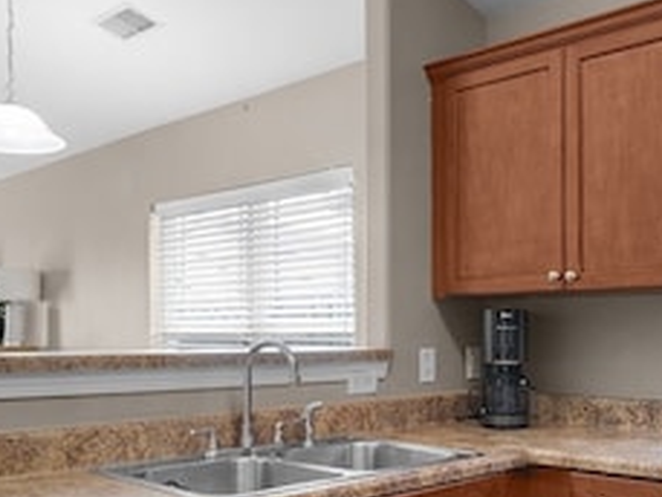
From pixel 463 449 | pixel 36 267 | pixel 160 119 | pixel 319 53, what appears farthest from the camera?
pixel 36 267

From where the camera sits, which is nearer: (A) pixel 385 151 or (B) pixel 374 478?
(B) pixel 374 478

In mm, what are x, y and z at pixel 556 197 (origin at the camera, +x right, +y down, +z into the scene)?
(705, -151, 2580)

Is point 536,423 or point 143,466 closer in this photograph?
point 143,466

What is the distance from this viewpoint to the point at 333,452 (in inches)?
94.5

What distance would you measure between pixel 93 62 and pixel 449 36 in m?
2.20

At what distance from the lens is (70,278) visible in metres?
6.46

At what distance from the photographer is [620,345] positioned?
2728 millimetres

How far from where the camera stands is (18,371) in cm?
194

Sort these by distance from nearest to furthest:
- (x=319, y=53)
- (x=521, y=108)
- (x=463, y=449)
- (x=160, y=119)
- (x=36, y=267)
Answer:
(x=463, y=449), (x=521, y=108), (x=319, y=53), (x=160, y=119), (x=36, y=267)

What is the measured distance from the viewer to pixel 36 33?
437 centimetres

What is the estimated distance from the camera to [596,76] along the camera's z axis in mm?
2517

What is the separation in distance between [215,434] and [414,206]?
1081 millimetres

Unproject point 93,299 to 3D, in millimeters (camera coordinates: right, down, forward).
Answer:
(-1622, 393, 6199)

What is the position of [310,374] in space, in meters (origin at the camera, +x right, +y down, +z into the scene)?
(-0.05, 0.38, 2.52)

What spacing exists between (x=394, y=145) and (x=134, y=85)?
2411 millimetres

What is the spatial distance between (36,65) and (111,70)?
40 centimetres

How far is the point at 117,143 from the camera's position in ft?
19.8

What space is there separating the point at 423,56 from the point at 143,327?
3.26 meters

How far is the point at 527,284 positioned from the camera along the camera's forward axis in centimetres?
262

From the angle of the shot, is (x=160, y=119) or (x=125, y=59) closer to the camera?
(x=125, y=59)

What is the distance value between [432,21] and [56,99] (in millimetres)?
2917

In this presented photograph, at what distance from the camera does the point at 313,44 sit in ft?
13.2
